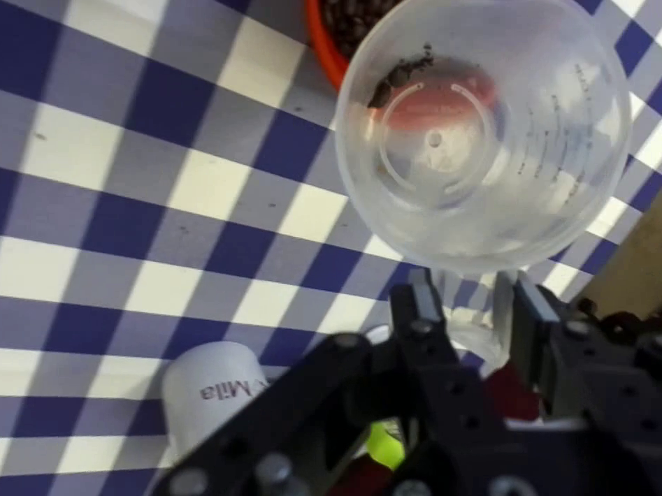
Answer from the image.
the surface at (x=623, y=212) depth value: 50.7 centimeters
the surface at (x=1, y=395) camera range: 36.2 centimeters
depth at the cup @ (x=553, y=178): 16.2 centimeters
